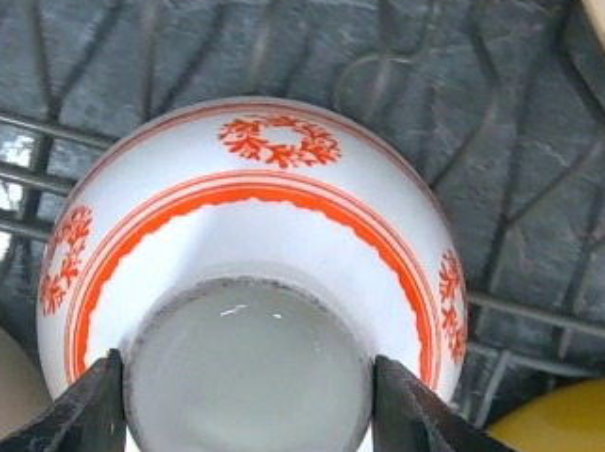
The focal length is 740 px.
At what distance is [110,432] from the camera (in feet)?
0.389

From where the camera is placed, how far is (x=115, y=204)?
0.159 m

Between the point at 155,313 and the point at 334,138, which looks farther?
the point at 334,138

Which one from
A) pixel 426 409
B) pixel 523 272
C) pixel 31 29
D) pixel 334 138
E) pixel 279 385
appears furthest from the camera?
pixel 523 272

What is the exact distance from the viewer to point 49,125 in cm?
21.8

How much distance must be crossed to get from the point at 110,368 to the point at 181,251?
0.091 ft

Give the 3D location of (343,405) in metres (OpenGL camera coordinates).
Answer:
(0.008, -0.034, -0.137)

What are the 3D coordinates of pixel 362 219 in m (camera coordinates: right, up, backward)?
(0.012, 0.001, -0.157)

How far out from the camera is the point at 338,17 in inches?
8.90

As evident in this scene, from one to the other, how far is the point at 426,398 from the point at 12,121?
0.156 metres

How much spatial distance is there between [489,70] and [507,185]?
0.036m

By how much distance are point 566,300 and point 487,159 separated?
0.053 metres

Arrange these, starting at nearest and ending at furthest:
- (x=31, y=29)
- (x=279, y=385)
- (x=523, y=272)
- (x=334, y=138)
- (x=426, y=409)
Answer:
(x=426, y=409), (x=279, y=385), (x=334, y=138), (x=31, y=29), (x=523, y=272)

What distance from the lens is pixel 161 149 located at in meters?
0.165

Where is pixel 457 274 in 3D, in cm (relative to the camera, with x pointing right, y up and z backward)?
(3.6, -1.2, -17.7)

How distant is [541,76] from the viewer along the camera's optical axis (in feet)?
0.766

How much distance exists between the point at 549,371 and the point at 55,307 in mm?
158

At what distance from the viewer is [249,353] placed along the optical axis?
0.136 metres

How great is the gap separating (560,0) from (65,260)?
0.167 m

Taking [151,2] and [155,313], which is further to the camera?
[151,2]

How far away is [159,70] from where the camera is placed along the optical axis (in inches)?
8.74

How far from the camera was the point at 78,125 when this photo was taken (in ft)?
0.724

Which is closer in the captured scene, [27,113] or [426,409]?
[426,409]
